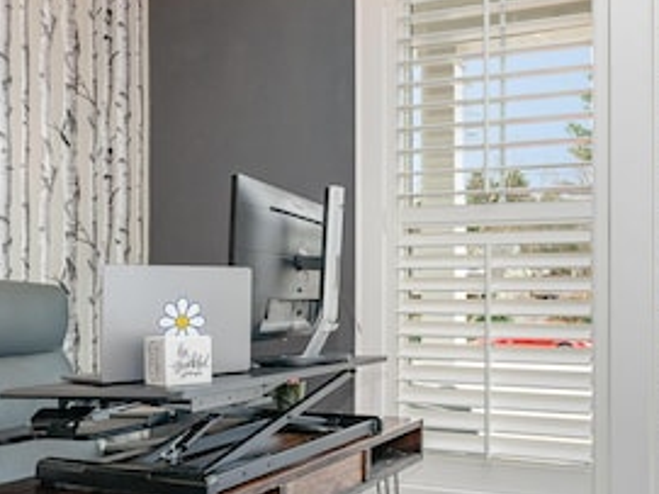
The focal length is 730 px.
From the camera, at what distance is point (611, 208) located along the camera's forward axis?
2.24 m

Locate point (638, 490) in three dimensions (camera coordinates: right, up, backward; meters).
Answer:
(0.97, -0.76, -2.14)

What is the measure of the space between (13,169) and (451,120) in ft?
4.97

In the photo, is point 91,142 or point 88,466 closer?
point 88,466

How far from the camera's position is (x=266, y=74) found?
2982 millimetres

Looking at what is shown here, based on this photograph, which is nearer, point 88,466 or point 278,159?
point 88,466

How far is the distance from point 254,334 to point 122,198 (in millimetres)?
1577

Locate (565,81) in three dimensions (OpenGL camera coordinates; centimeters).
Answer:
(78, 54, -236)

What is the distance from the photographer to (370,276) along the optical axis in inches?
105

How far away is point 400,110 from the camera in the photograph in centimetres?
267

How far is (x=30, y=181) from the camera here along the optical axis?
280 centimetres

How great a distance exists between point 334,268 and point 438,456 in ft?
2.92

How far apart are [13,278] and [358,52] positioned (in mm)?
1442

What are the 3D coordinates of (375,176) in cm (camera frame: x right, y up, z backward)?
(18, 25, -269)

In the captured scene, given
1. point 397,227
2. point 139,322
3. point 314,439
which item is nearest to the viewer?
point 139,322

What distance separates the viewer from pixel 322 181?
2.83 meters

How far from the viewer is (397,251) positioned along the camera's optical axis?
2.65m

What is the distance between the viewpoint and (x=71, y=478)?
1.54m

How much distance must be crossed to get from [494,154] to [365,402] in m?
1.00

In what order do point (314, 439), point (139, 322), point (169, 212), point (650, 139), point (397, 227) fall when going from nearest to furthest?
point (139, 322) → point (314, 439) → point (650, 139) → point (397, 227) → point (169, 212)

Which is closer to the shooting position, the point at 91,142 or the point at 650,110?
the point at 650,110

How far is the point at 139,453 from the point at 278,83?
1.74 meters

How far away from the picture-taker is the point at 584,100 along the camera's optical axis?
2.33m
